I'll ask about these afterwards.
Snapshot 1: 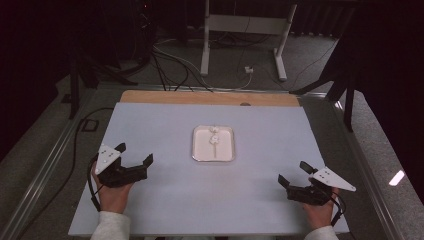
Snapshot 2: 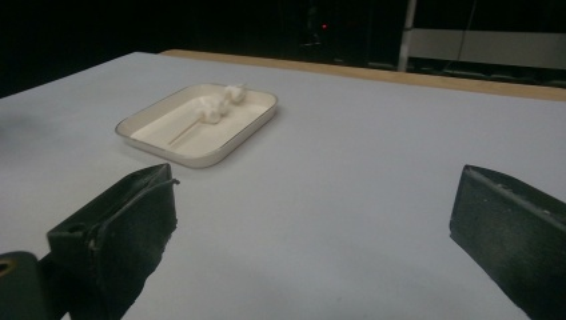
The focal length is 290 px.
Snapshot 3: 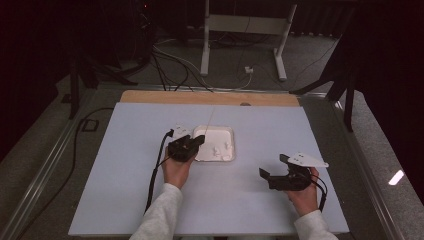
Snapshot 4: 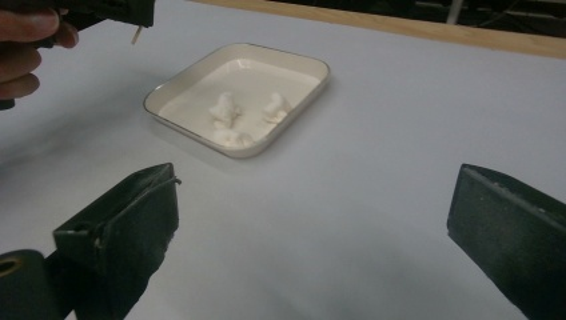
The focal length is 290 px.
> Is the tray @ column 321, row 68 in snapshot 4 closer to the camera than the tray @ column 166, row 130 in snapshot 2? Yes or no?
yes
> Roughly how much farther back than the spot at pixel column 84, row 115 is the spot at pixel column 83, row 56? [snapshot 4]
approx. 11.0 centimetres
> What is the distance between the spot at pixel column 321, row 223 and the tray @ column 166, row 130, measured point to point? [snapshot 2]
approx. 23.0 centimetres
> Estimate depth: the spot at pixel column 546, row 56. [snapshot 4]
approx. 31.5 centimetres
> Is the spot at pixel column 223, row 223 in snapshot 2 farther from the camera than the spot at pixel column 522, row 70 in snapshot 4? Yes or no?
no
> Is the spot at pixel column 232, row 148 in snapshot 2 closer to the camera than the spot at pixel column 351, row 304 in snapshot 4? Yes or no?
no
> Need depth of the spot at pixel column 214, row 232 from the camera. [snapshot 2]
approx. 21.5 centimetres
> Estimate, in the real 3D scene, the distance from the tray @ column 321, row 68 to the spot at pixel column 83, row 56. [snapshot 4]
approx. 36.2 centimetres
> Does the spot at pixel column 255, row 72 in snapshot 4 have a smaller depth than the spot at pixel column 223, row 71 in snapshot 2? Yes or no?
yes
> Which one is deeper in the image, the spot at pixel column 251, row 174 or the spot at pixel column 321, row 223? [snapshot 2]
the spot at pixel column 251, row 174
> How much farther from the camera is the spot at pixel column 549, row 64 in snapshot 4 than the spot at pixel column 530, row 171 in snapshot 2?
4.6 centimetres
